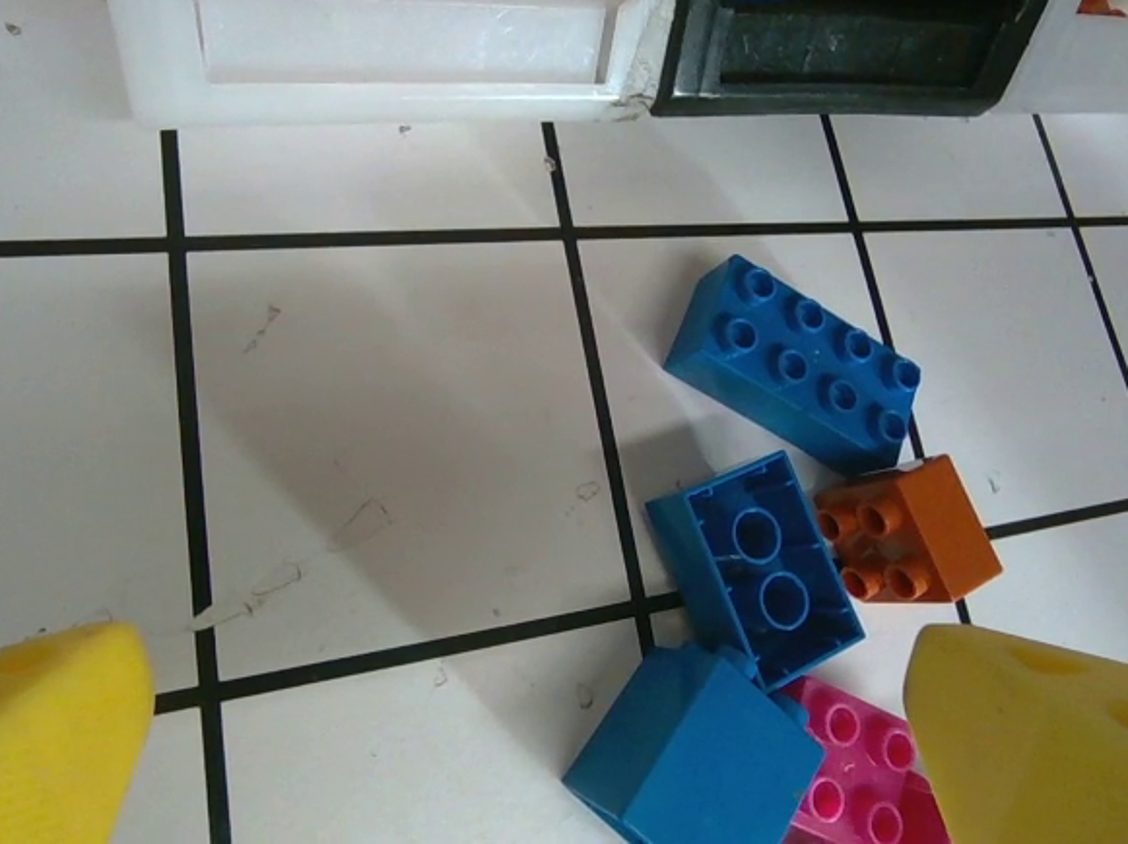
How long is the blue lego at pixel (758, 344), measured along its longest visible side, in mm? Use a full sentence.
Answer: Physically, the blue lego at pixel (758, 344) is about 65 millimetres in length.
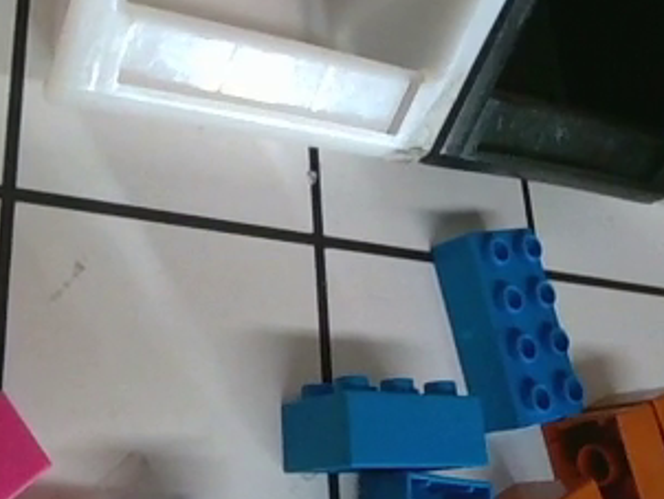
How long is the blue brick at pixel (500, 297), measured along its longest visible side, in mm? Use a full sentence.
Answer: Physically, the blue brick at pixel (500, 297) is about 62 millimetres in length.
